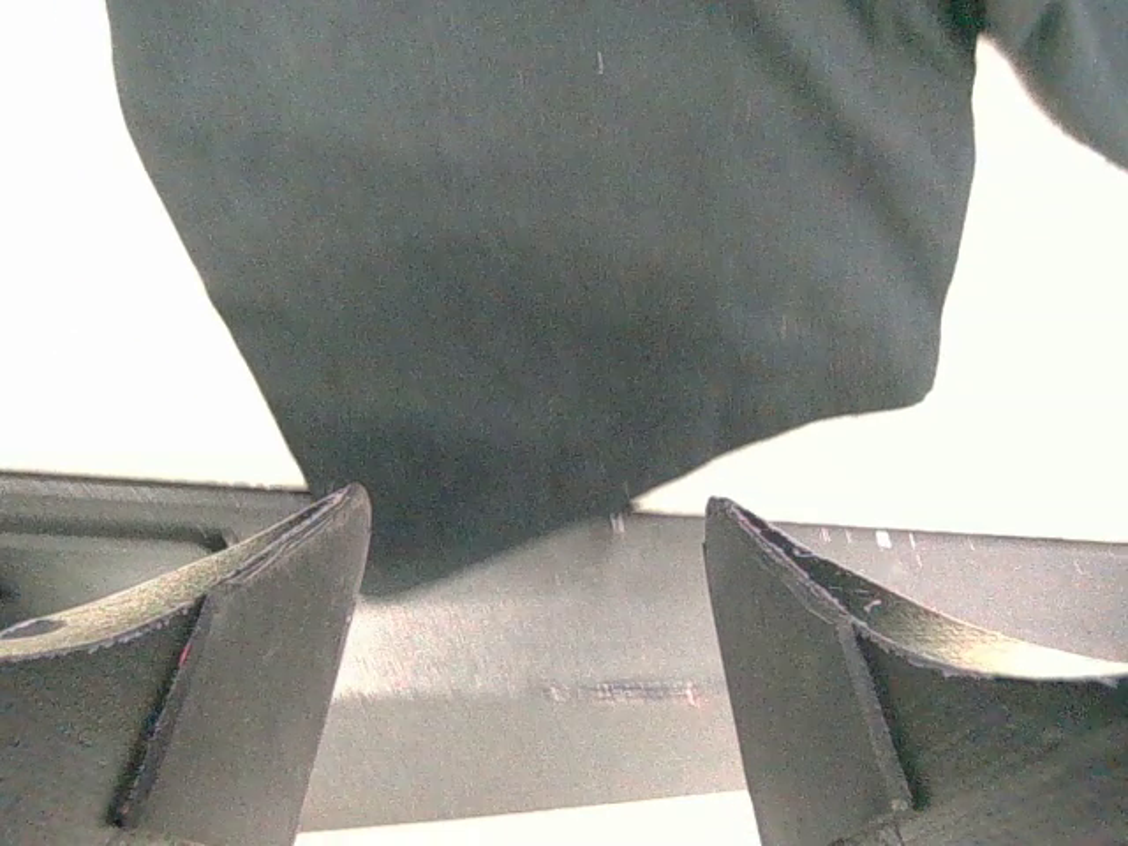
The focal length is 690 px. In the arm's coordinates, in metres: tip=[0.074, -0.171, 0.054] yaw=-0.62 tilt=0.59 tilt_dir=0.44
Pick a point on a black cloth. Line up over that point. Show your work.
Black cloth: pixel (534, 256)
Spot straight below the gripper: (488, 430)
Offset right in the picture ≈ 0.014 m
Offset up in the picture ≈ 0.047 m
Picture right, in the arm's axes = (cos(yaw), sin(yaw)) = (cos(-0.62), sin(-0.62)) = (0.814, -0.581)
Picture up, in the arm's axes = (-sin(yaw), cos(yaw)) = (0.581, 0.814)
Move = offset right × picture right + offset up × picture up = 0.014 × (0.814, -0.581) + 0.047 × (0.581, 0.814) = (0.039, 0.030) m
Target = tip + move = (0.074, -0.171) + (0.039, 0.030) = (0.113, -0.141) m
Length of the move = √(0.039² + 0.030²) = 0.049 m
Already lined up (within 0.02 m)? 0.049 ≥ 0.02, so no
